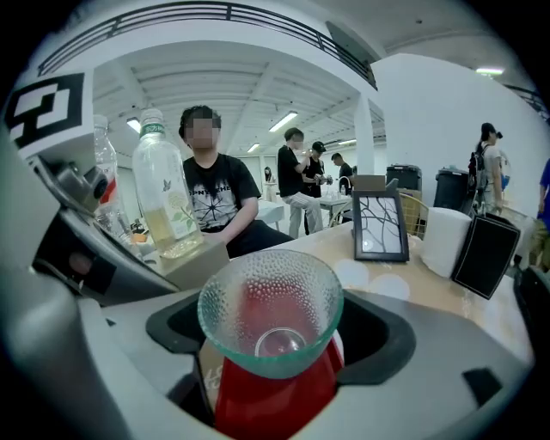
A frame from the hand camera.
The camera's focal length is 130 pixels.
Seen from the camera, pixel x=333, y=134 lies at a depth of 371.1 cm.
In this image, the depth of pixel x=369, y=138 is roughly 163.7 cm.
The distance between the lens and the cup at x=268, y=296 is 10.3 cm.
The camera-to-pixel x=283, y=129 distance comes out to 341.5 cm.
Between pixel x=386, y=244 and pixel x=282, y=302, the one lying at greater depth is pixel x=386, y=244.
